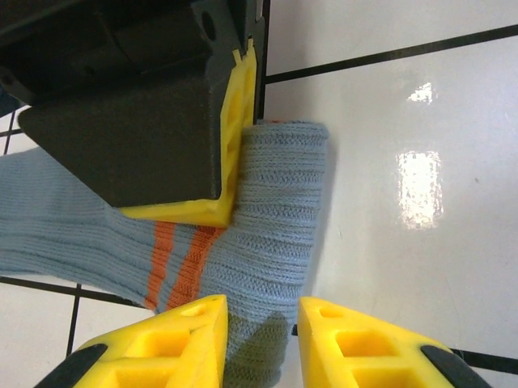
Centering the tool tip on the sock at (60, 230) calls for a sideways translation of 10.9 cm left.
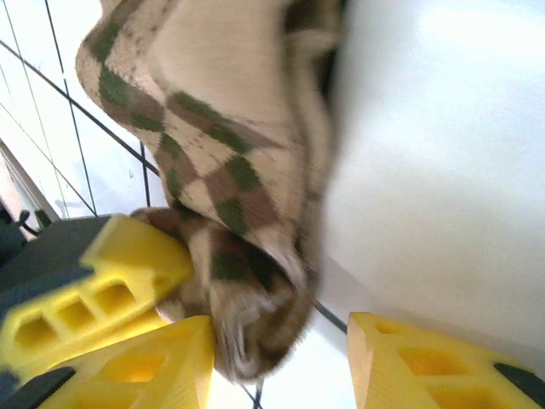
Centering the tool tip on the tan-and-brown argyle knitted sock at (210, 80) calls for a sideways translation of 1.7 cm left.
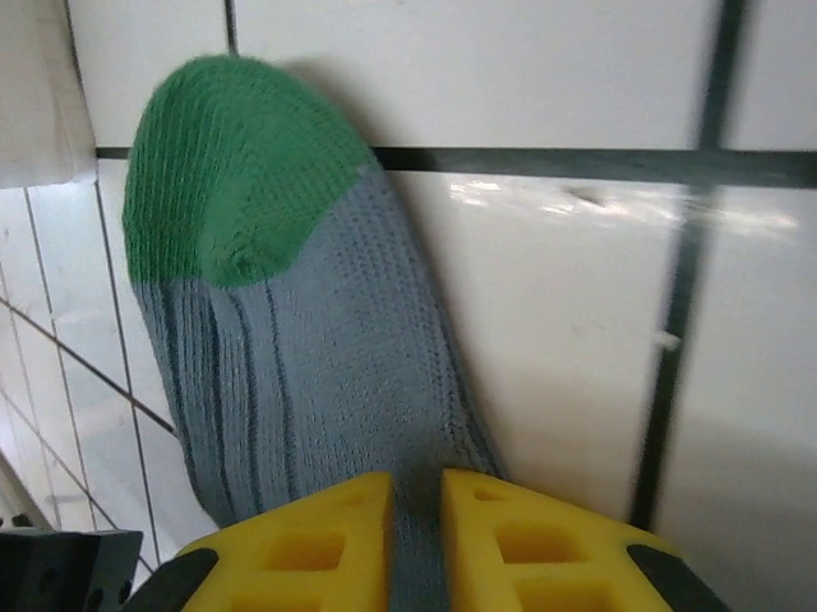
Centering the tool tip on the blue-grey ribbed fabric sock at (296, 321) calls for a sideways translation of 2.6 cm left.
